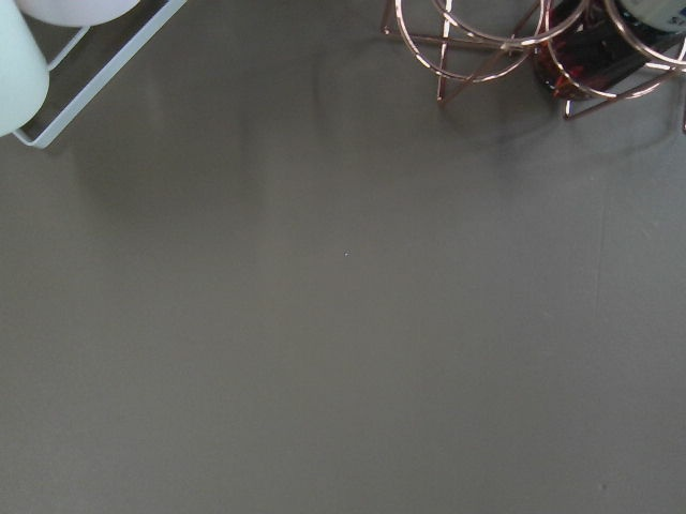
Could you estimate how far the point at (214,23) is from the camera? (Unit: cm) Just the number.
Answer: 32.8
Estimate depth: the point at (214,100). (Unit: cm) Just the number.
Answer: 33.1
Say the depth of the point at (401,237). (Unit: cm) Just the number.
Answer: 34.5
